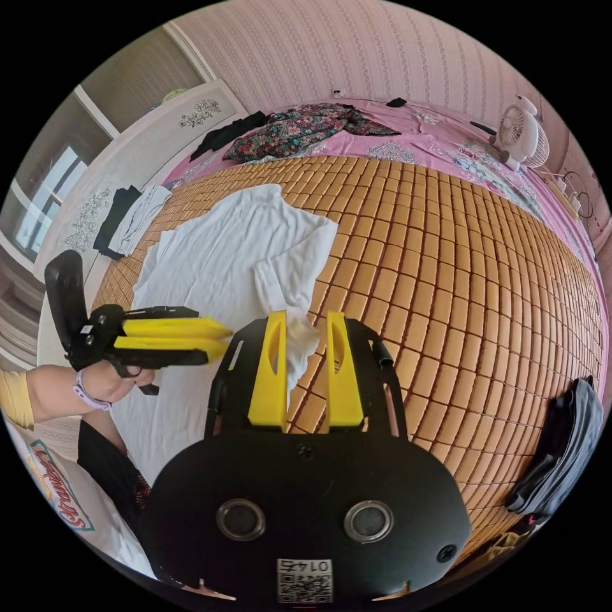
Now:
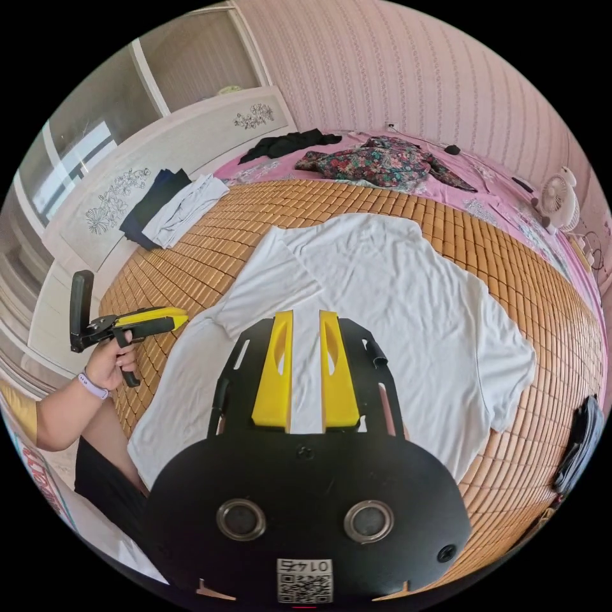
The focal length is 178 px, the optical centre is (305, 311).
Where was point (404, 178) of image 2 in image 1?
[304, 143]
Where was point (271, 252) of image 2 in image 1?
[176, 245]
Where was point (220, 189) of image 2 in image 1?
[164, 195]
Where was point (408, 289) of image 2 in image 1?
[251, 250]
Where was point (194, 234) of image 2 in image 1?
[145, 240]
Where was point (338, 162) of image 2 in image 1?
[243, 147]
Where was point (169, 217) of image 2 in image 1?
[126, 229]
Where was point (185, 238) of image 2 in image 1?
[140, 245]
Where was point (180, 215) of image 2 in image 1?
[133, 226]
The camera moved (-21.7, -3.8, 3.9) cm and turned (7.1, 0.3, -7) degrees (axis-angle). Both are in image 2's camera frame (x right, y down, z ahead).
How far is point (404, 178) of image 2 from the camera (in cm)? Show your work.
Match in image 1: (304, 143)
Lens distortion: too large to triangulate
Depth ≈ 34.8 cm
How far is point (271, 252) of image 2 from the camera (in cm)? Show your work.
Match in image 1: (176, 245)
Lens distortion: too large to triangulate
Depth ≈ 30.4 cm
